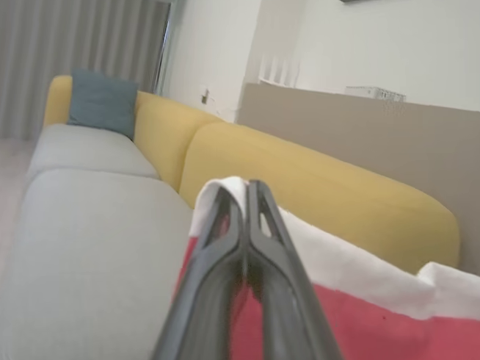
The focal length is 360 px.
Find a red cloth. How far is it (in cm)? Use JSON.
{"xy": [417, 358], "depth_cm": 20.4}
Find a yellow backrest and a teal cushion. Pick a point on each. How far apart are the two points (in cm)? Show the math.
Yellow backrest: at (322, 188), depth ≈ 85.4 cm
Teal cushion: at (103, 101), depth ≈ 258.6 cm
Offset across the image ≈ 129.1 cm
Depth offset = 258.6 - 85.4 = 173.2 cm
Distance = √(offset across the image² + depth offset²) = √(129.1² + 173.2²) = 216.0 cm
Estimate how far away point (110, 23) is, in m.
3.415
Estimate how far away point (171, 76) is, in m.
3.219
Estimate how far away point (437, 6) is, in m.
1.294
